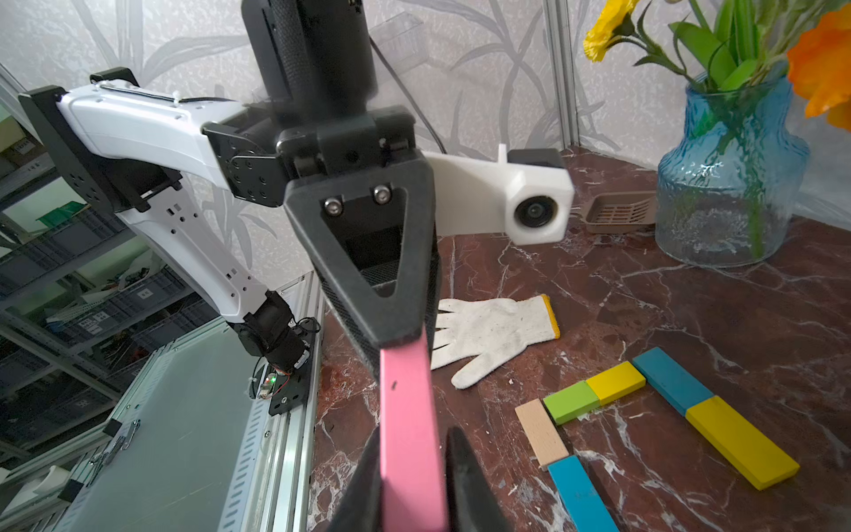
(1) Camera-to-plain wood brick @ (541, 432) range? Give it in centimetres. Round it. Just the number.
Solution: 31
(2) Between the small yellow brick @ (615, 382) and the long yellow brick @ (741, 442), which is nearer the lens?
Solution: long yellow brick
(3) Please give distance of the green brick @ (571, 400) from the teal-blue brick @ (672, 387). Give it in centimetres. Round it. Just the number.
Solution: 9
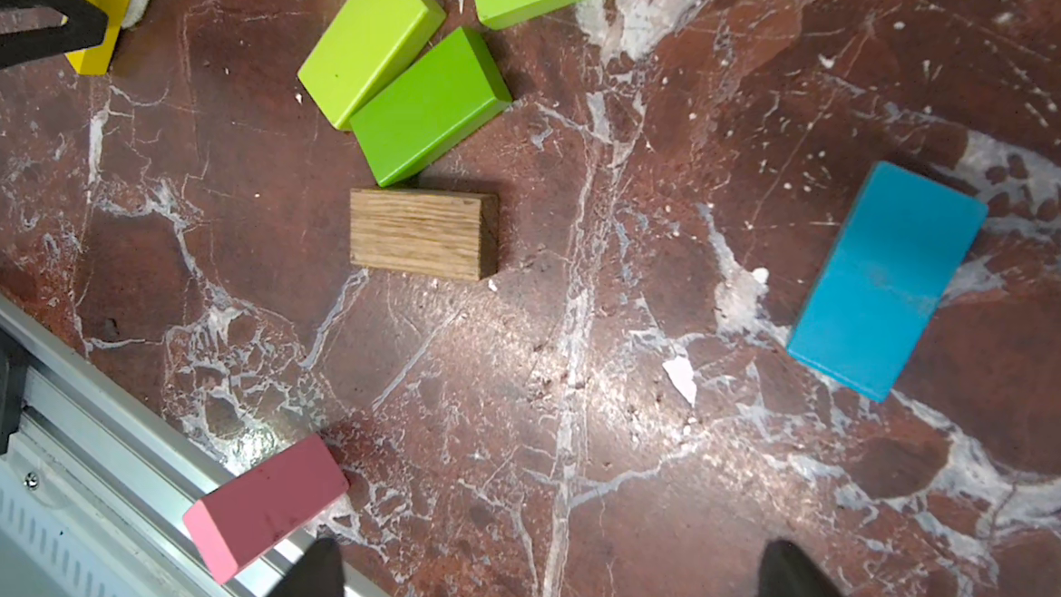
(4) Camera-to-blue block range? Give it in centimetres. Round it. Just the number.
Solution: 17
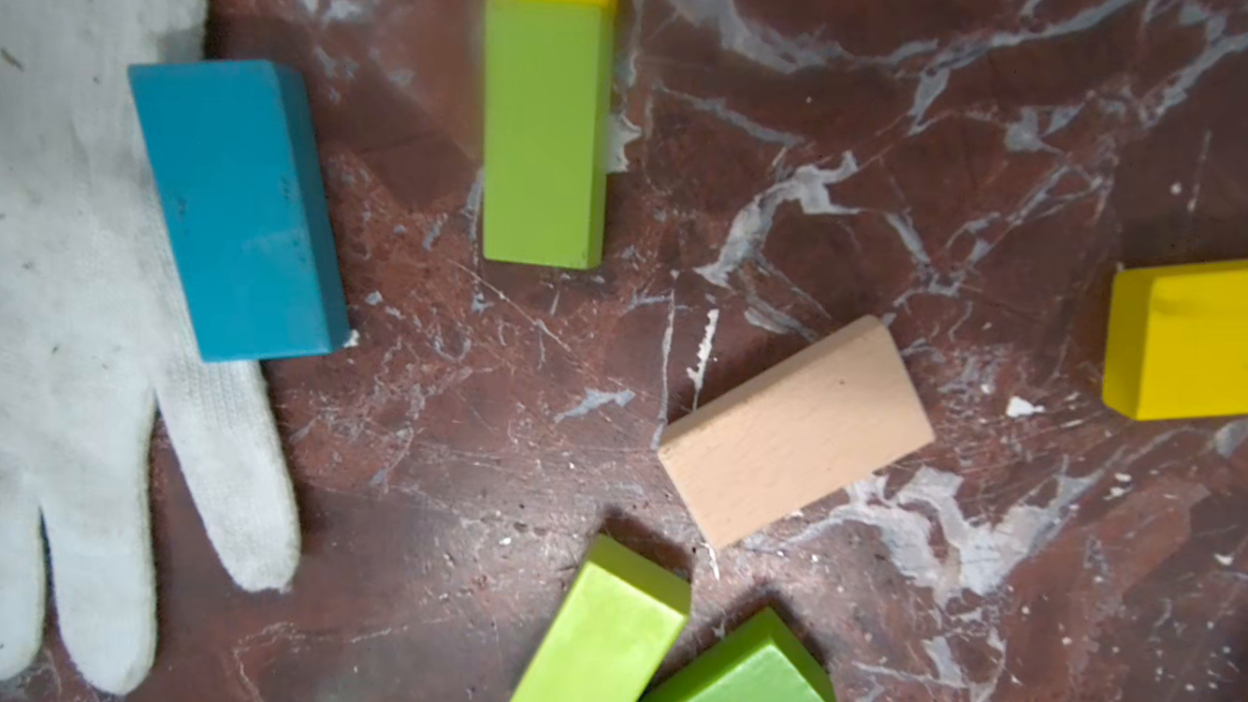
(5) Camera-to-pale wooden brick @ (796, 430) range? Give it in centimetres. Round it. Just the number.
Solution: 15
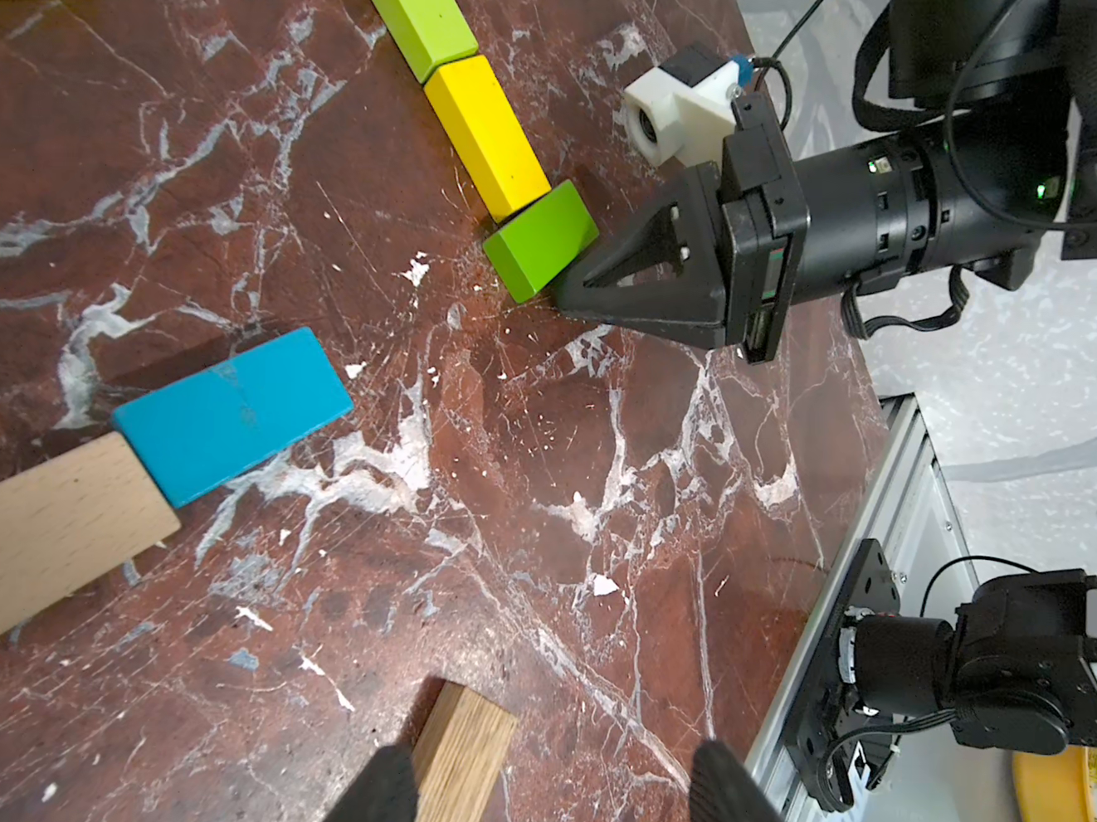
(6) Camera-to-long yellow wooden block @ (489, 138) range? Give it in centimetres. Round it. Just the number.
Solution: 25
